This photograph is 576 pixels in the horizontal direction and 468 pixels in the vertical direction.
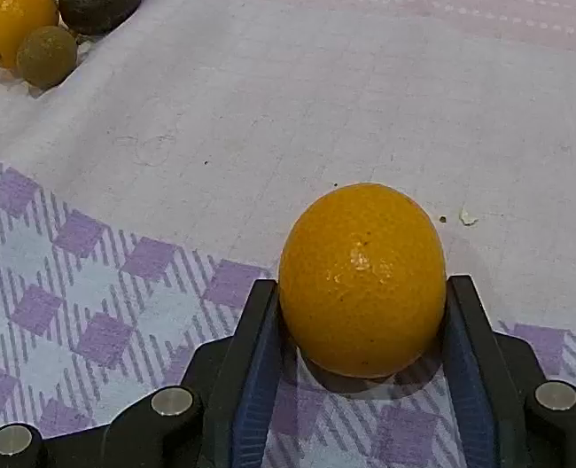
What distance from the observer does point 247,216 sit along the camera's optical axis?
0.558ft

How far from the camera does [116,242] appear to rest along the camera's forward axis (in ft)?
0.556

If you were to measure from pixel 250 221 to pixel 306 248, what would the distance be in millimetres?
54

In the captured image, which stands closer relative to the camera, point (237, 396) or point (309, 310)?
point (237, 396)

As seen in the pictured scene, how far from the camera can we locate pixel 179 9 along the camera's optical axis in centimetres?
24.1

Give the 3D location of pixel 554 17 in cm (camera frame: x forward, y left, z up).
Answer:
(20.9, -11.8, 9.5)

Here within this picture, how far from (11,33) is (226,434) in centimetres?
21.6

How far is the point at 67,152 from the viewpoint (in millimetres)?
189

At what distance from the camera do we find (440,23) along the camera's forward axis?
0.705 ft

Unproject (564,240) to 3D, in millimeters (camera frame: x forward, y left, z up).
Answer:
(147, -81, -4)

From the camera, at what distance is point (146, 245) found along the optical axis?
0.168 metres

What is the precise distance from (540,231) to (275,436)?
0.095 m

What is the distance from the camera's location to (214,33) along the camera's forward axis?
0.228 meters

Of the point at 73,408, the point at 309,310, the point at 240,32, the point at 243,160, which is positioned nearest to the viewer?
the point at 309,310

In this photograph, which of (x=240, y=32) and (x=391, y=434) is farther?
(x=240, y=32)

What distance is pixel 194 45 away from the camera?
0.734 feet

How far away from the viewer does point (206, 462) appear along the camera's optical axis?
0.248 ft

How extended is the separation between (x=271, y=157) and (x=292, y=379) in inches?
3.05

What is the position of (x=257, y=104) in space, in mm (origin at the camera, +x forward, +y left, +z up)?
(199, 12, 48)

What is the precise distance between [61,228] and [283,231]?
0.075m

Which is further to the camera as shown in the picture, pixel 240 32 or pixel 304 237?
pixel 240 32

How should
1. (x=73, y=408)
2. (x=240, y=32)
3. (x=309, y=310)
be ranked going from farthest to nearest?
1. (x=240, y=32)
2. (x=73, y=408)
3. (x=309, y=310)

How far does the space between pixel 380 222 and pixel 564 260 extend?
0.067 meters
